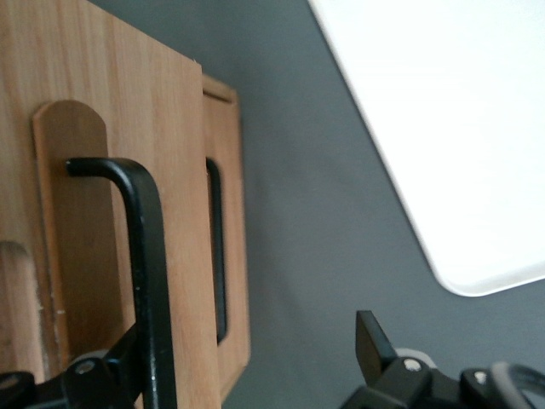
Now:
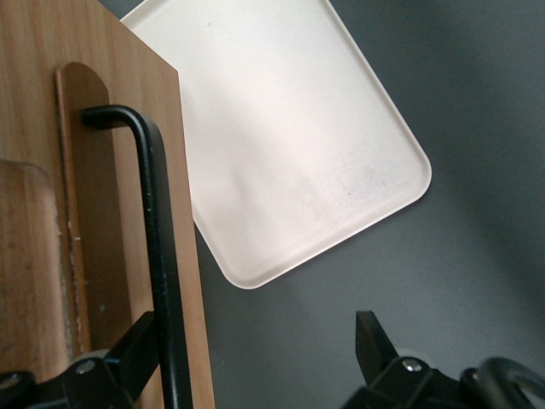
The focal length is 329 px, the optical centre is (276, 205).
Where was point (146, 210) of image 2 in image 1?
moved
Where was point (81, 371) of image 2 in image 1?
on the gripper
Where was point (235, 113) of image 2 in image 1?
[473, 79]
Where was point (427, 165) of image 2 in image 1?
out of view
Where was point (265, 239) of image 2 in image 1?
[489, 240]
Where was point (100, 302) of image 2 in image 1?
moved
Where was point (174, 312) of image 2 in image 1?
moved
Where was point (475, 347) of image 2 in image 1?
out of view
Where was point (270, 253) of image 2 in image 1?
[494, 256]
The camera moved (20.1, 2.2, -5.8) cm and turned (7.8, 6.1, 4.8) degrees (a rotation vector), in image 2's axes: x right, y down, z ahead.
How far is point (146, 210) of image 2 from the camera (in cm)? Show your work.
Same point in image 1: it moved, so can't triangulate
Estimated depth: about 13.7 cm
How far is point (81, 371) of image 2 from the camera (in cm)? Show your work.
Same point in image 1: it moves with the camera, so can't triangulate
Estimated depth: about 9.7 cm
